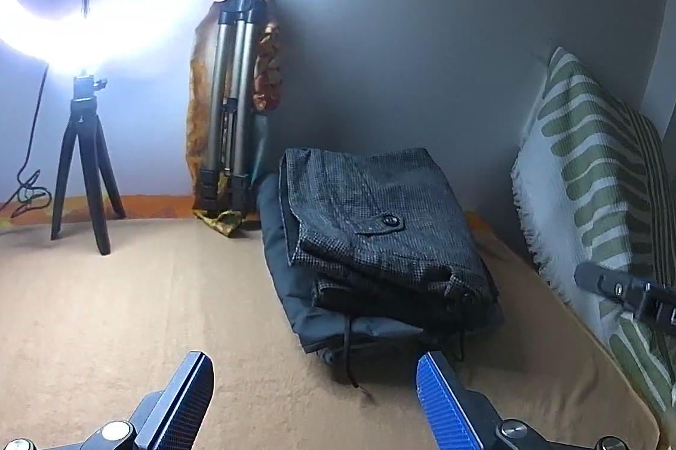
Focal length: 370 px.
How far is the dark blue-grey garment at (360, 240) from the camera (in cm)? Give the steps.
Actual size ≈ 19.4 cm
Opposite edges: (286, 240), (473, 240)
Apparent size = 473 - 286 = 187 px
Distance from the camera = focal length · actual size / apparent size = 370 · 19.4 / 187 = 38.4 cm
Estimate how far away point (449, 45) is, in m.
0.51
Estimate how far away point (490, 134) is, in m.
0.64
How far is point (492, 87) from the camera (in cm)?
57.4
